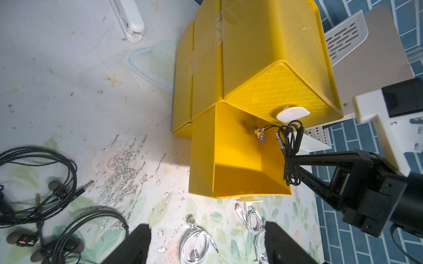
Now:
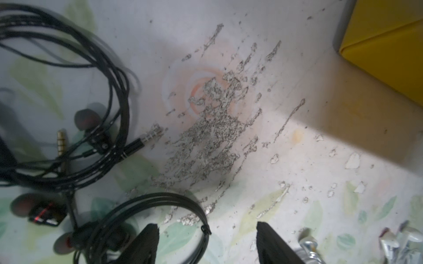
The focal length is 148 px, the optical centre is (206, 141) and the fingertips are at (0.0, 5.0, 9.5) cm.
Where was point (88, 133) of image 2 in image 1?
[55, 190]
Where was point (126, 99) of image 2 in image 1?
[75, 172]
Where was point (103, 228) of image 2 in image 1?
[60, 241]
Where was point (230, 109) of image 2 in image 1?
[128, 165]
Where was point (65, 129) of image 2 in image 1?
[38, 193]
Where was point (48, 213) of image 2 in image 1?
[28, 238]
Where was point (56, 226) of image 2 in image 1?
[32, 245]
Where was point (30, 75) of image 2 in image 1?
[23, 172]
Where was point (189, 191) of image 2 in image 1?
[113, 209]
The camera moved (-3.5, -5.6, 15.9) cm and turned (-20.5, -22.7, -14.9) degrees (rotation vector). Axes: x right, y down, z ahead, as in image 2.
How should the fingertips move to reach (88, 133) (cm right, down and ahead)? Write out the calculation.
Same point in image 1: (55, 190)
Lens distortion: small
Without the rotation = (55, 190) rotated by (20.5, 22.7, 14.9) degrees = (145, 107)
Disparity in x = 145 - 88 = 57 px
Pixels from centre = 145 - 206 = -61 px
Depth = (focal length * move right - pixels from centre * move ahead) / disparity = (148 * (-3.5) - (-61) * 15.9) / 57 = (-518 - (-969.9)) / 57 = 451.9 / 57 = 7.9 cm
Right of the camera = (x - centre x) * depth / focal length = (88 - 206) * 7.9 / 148 = -6.3 cm
Down from the camera = (y - centre y) * depth / focal length = (133 - 141) * 7.9 / 148 = -0.4 cm
From the fingertips = (right, down, depth) - fingertips = (-6.3, -0.4, 7.9) - (0.0, 5.0, 9.5) = (-6.3, -5.4, -1.6) cm
Would closing now pinch that exact spot? no
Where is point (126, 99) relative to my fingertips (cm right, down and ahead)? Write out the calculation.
Same point in image 1: (75, 172)
Lens distortion: small
Without the rotation = (75, 172) rotated by (20.5, 22.7, 14.9) degrees = (157, 96)
Disparity in x = 157 - 126 = 31 px
Pixels from centre = 157 - 206 = -49 px
Depth = (focal length * move right - pixels from centre * move ahead) / disparity = (148 * (-3.5) - (-49) * 15.9) / 31 = (-518 - (-779.1)) / 31 = 261.1 / 31 = 8.4 cm
Right of the camera ~ -4.6 cm
Down from the camera ~ -2.2 cm
From the fingertips = (right, down, depth) - fingertips = (-4.6, -2.2, 8.4) - (0.0, 5.0, 9.5) = (-4.6, -7.2, -1.1) cm
Would closing now pinch that exact spot? no
